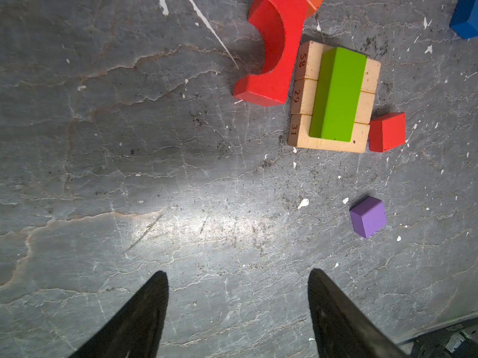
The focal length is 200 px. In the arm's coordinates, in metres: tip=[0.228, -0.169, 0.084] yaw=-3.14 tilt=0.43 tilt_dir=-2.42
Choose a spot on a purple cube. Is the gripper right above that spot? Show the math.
Purple cube: pixel (367, 214)
Going straight down, the gripper lands at: (206, 218)
Gap right in the image ≈ 0.161 m
Gap up in the image ≈ -0.012 m
Image right, in the arm's axes = (cos(yaw), sin(yaw)) = (cos(-3.14), sin(-3.14)) = (-1.000, -0.002)
Image up, in the arm's axes = (-sin(yaw), cos(yaw)) = (0.002, -1.000)
Move = gap right × image right + gap up × image up = 0.161 × (-1.000, -0.002) + (-0.012) × (0.002, -1.000) = (-0.161, 0.012) m
Target = tip + move = (0.228, -0.169) + (-0.161, 0.012) = (0.067, -0.157) m
Length of the move = √((-0.161)² + 0.012²) = 0.161 m
Lined up (within 0.02 m)? 0.161 ≥ 0.02, so no
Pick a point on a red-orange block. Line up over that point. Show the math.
Red-orange block: pixel (387, 133)
Going straight down, the gripper lands at: (206, 218)
Gap right in the image ≈ 0.171 m
Gap up in the image ≈ 0.064 m
Image right, in the arm's axes = (cos(yaw), sin(yaw)) = (cos(-3.14), sin(-3.14)) = (-1.000, -0.002)
Image up, in the arm's axes = (-sin(yaw), cos(yaw)) = (0.002, -1.000)
Move = gap right × image right + gap up × image up = 0.171 × (-1.000, -0.002) + 0.064 × (0.002, -1.000) = (-0.171, -0.064) m
Target = tip + move = (0.228, -0.169) + (-0.171, -0.064) = (0.057, -0.233) m
Length of the move = √((-0.171)² + (-0.064)²) = 0.183 m
Lined up before moving (within 0.02 m)? 0.183 ≥ 0.02, so no
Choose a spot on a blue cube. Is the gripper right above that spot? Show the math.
Blue cube: pixel (471, 15)
Going straight down, the gripper lands at: (206, 218)
Gap right in the image ≈ 0.261 m
Gap up in the image ≈ 0.170 m
Image right, in the arm's axes = (cos(yaw), sin(yaw)) = (cos(-3.14), sin(-3.14)) = (-1.000, -0.002)
Image up, in the arm's axes = (-sin(yaw), cos(yaw)) = (0.002, -1.000)
Move = gap right × image right + gap up × image up = 0.261 × (-1.000, -0.002) + 0.170 × (0.002, -1.000) = (-0.261, -0.171) m
Target = tip + move = (0.228, -0.169) + (-0.261, -0.171) = (-0.033, -0.340) m
Length of the move = √((-0.261)² + (-0.171)²) = 0.312 m
Lined up (within 0.02 m)? 0.312 ≥ 0.02, so no
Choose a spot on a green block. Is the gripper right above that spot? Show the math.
Green block: pixel (341, 71)
Going straight down, the gripper lands at: (206, 218)
Gap right in the image ≈ 0.095 m
Gap up in the image ≈ 0.106 m
Image right, in the arm's axes = (cos(yaw), sin(yaw)) = (cos(-3.14), sin(-3.14)) = (-1.000, -0.002)
Image up, in the arm's axes = (-sin(yaw), cos(yaw)) = (0.002, -1.000)
Move = gap right × image right + gap up × image up = 0.095 × (-1.000, -0.002) + 0.106 × (0.002, -1.000) = (-0.095, -0.106) m
Target = tip + move = (0.228, -0.169) + (-0.095, -0.106) = (0.133, -0.275) m
Length of the move = √((-0.095)² + (-0.106)²) = 0.142 m
Lined up (within 0.02 m)? 0.142 ≥ 0.02, so no
